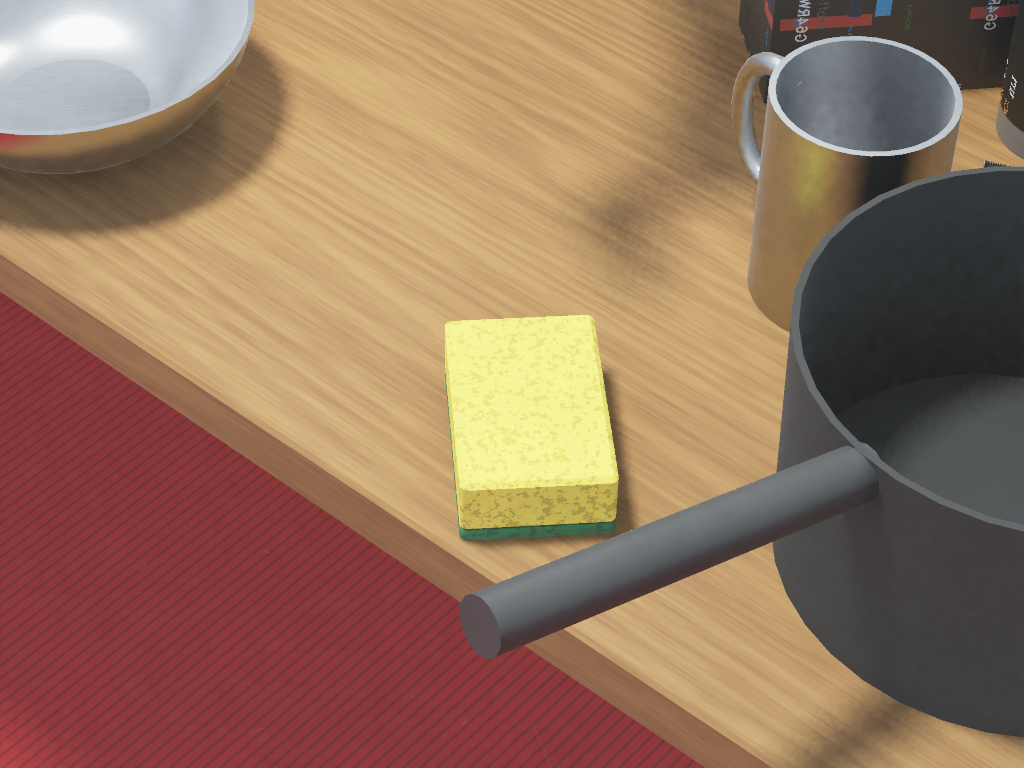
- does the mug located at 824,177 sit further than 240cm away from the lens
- nope
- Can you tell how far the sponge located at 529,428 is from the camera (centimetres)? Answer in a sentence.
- The camera's distance to the sponge located at 529,428 comes out to 98.3cm.
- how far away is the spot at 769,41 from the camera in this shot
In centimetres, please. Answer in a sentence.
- In camera coordinates, the spot at 769,41 has a depth of 116.2cm.
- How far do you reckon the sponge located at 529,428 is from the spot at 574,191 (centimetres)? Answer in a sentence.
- A string stretched from the sponge located at 529,428 to the spot at 574,191 would measure 19.0cm.
